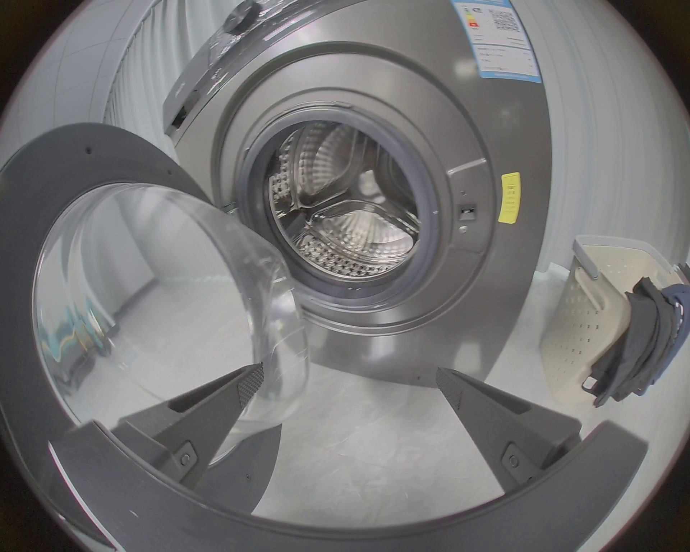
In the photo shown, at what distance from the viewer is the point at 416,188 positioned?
0.18 meters

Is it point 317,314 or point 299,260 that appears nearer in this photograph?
point 317,314

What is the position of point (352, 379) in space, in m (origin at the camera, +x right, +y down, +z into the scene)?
(0.020, 0.304, 0.503)

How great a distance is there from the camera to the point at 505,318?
0.21 meters

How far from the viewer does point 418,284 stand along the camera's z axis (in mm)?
232

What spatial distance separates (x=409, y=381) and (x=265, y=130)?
557 millimetres

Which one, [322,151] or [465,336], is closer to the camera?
[465,336]

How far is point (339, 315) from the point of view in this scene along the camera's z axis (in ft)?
1.06

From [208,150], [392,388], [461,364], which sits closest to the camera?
[208,150]

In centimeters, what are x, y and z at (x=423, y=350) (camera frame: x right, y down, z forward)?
(14.3, 13.9, 31.5)

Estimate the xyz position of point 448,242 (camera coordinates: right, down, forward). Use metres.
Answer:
(0.119, -0.038, 0.197)

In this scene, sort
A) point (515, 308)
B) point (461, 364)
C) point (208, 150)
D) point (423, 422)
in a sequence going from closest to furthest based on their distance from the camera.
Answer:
point (515, 308) < point (208, 150) < point (461, 364) < point (423, 422)

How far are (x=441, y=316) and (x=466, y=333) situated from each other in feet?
0.19

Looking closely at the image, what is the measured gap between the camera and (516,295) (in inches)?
7.53

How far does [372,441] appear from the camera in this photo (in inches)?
13.98

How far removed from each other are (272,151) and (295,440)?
2.141 ft

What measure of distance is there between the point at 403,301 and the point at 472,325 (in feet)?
0.39

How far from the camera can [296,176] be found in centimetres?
53.8

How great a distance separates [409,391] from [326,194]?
60.8cm

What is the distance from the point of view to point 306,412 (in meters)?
0.46

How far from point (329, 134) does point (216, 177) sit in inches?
12.57

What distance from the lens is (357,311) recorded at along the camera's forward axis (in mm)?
301

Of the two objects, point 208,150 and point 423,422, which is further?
point 423,422
